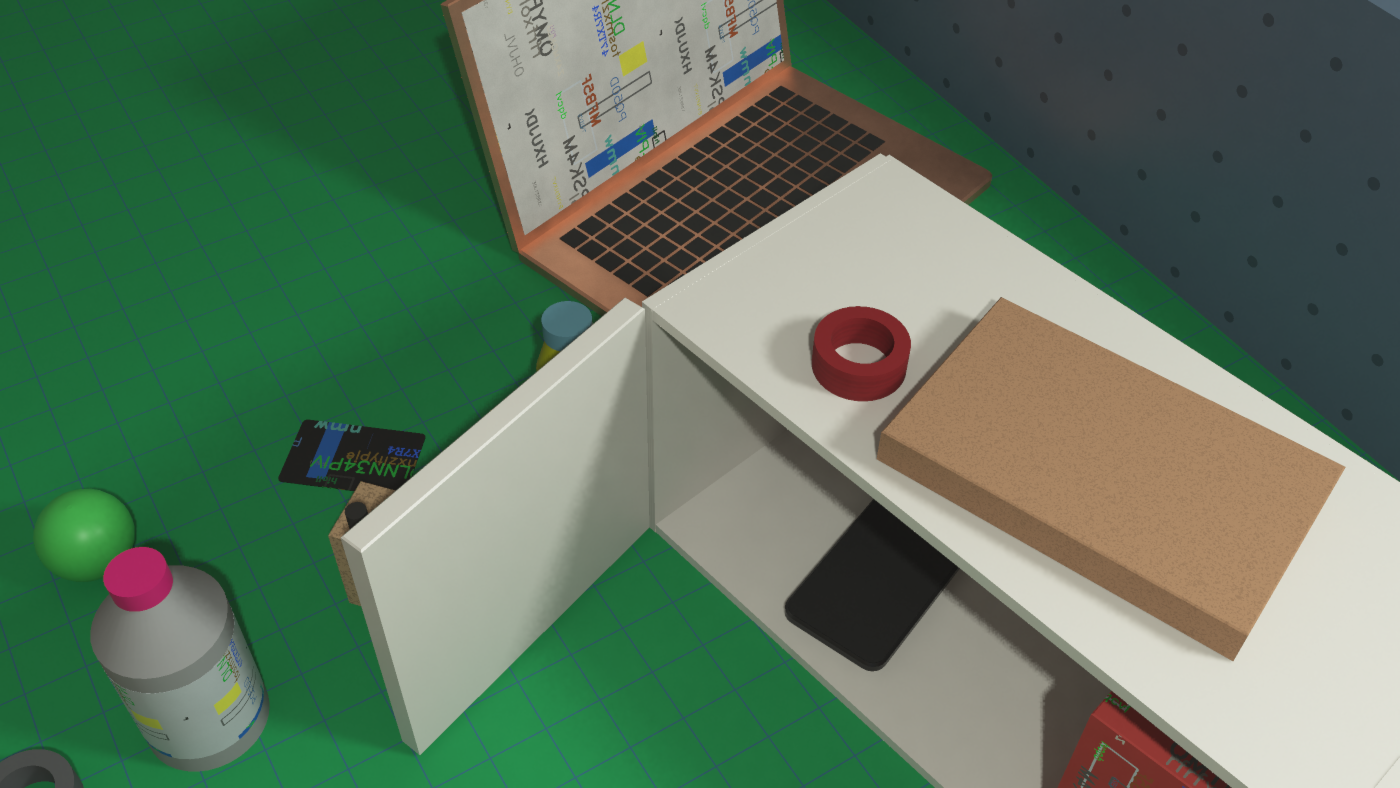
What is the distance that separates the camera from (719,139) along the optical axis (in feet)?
3.741

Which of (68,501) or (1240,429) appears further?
(68,501)

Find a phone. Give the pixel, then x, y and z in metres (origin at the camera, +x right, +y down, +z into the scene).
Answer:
(870, 589), at (0.104, 0.119, 0.849)

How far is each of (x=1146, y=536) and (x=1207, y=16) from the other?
0.449 meters

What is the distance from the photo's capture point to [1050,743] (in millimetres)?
792

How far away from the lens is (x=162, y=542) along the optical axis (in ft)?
2.899

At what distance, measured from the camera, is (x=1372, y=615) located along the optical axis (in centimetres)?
62.3

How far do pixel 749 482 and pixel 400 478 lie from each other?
230mm

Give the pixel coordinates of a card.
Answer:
(351,456)

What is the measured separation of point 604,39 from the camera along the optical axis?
3.409 feet

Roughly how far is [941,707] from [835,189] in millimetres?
306

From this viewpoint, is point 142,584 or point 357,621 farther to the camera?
point 357,621

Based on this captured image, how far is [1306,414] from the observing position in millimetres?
969

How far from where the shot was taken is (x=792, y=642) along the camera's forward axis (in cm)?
83.3

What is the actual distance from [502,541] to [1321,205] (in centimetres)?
56.4

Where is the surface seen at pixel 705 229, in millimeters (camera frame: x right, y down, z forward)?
(4, -126, 1069)

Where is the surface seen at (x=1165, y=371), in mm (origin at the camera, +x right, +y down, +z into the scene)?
(240, -12, 720)

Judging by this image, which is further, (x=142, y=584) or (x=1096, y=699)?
(x=1096, y=699)

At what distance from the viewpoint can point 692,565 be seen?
878 millimetres
